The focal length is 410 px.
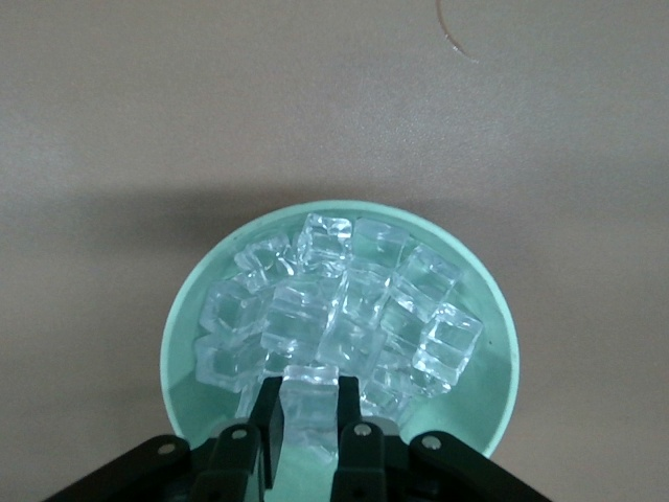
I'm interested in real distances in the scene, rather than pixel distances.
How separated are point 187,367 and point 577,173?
0.191 m

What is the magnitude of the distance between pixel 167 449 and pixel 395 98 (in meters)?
0.158

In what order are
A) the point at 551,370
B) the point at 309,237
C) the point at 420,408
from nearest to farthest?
the point at 309,237 < the point at 420,408 < the point at 551,370

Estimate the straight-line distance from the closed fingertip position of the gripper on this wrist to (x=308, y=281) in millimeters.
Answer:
48

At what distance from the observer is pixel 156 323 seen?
0.200 meters

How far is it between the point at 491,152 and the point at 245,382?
0.149 metres

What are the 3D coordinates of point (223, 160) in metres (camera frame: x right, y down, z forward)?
(-0.052, -0.042, 0.185)

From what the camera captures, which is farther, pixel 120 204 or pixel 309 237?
pixel 120 204

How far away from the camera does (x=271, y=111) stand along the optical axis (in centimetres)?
18.1

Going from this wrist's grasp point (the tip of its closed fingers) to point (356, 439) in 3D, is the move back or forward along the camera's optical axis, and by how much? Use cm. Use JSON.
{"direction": "back", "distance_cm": 5.1}

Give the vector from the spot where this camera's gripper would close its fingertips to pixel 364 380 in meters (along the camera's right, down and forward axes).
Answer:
(0.022, -0.006, 0.007)

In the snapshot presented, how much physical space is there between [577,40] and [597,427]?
19.2 cm

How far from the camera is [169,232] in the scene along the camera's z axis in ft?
0.628

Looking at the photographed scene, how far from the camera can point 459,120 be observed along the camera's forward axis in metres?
0.182

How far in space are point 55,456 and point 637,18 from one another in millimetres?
352

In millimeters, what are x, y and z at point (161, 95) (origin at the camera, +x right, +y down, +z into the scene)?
(-78, -70, 179)

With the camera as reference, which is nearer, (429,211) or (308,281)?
(308,281)

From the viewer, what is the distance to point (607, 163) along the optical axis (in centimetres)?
18.5

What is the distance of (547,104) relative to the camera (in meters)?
0.180

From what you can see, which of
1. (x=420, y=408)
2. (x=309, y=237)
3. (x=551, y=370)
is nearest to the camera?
(x=309, y=237)

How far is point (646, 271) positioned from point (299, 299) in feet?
0.555

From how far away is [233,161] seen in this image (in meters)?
0.185

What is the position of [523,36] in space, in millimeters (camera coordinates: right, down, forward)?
(81, -94, 174)

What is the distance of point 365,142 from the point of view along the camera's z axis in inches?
7.22

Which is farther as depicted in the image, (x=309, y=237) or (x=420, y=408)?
(x=420, y=408)

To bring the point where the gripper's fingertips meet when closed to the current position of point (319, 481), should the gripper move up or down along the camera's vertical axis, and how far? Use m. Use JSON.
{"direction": "down", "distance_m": 0.039}

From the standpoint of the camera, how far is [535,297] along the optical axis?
0.198 meters
